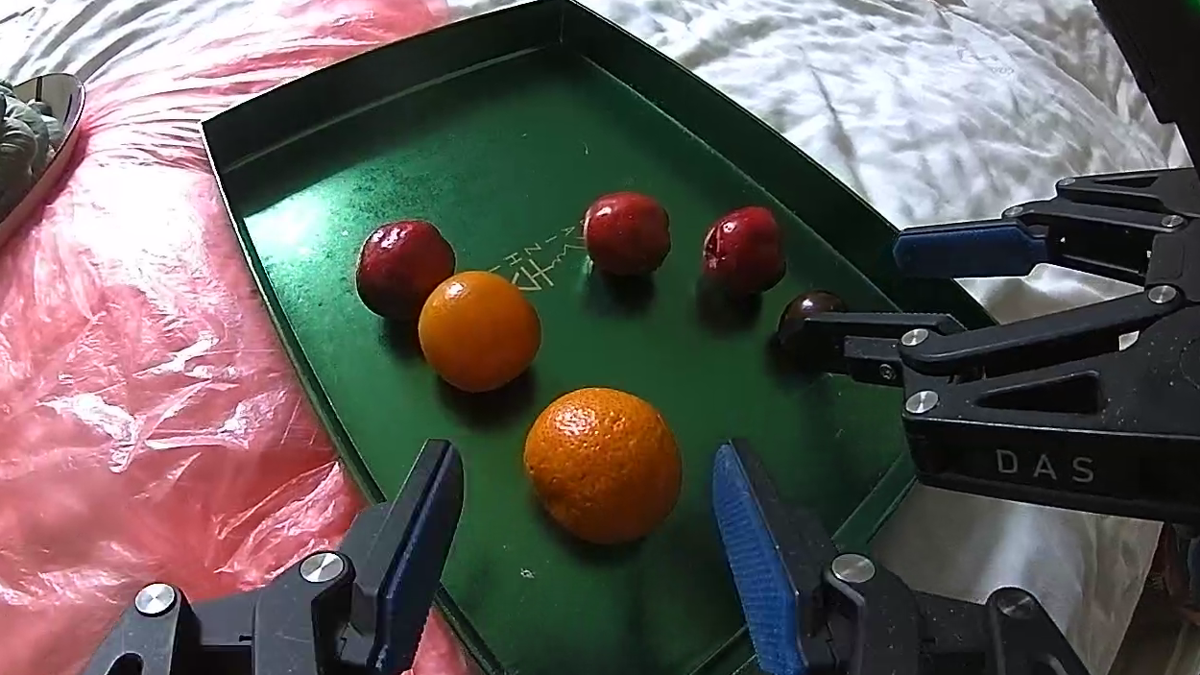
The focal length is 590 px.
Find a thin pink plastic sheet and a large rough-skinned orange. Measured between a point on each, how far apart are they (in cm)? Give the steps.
Thin pink plastic sheet: at (101, 384), depth ~ 15.7 cm
Large rough-skinned orange: at (603, 477), depth ~ 14.0 cm
Gap across the image ~ 17.8 cm
Depth gap = 15.7 - 14.0 = 1.7 cm
Straight-line distance = sqrt(gap across the image**2 + depth gap**2) = sqrt(17.8**2 + 1.7**2) = 17.9 cm
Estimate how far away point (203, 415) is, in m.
0.16
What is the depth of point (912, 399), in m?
0.10
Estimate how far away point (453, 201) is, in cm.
24.8
